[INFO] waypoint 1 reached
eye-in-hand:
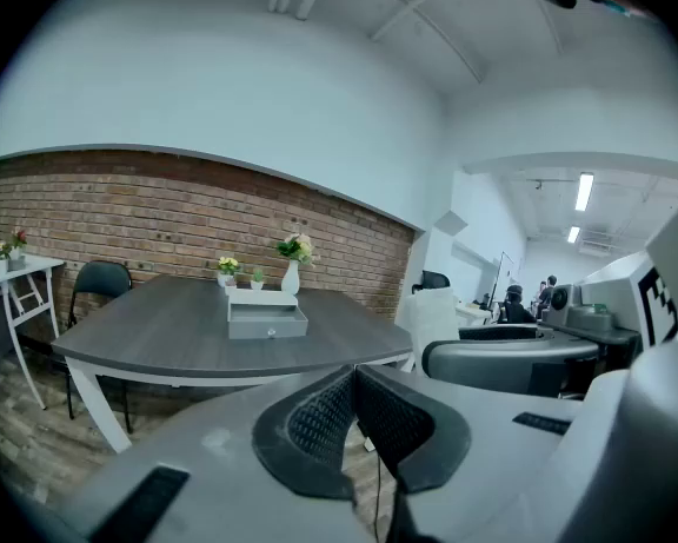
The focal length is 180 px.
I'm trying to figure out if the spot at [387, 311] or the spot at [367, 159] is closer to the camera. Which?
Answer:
The spot at [367, 159]
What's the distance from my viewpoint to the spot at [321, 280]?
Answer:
127.4 centimetres
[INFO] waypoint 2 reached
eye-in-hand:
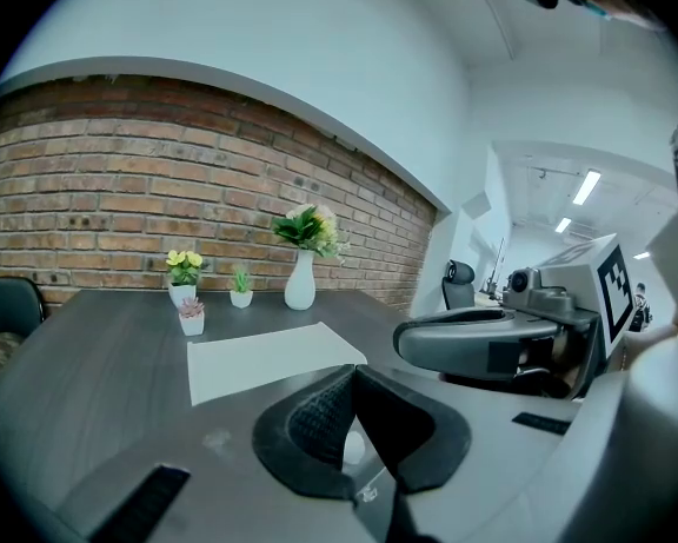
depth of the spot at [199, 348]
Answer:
20.5 centimetres
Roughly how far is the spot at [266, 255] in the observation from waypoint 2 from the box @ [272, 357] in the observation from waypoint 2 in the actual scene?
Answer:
48.2 centimetres
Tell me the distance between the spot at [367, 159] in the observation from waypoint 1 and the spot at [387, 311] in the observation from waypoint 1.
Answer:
131.8 centimetres
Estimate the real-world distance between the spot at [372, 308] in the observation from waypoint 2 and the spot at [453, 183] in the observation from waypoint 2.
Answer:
115.8 centimetres
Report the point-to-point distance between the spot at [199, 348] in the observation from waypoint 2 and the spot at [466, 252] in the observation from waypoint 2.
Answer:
184.7 centimetres
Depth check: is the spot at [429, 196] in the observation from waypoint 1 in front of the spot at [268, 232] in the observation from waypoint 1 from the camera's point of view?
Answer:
No
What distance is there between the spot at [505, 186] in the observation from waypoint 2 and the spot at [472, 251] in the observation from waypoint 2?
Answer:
178.4 centimetres
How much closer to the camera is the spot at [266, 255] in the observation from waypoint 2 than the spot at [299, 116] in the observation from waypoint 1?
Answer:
21.4 centimetres
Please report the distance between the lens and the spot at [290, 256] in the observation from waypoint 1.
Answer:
94.7 centimetres
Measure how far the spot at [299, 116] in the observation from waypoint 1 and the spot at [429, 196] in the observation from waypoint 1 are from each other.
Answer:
125.6 centimetres
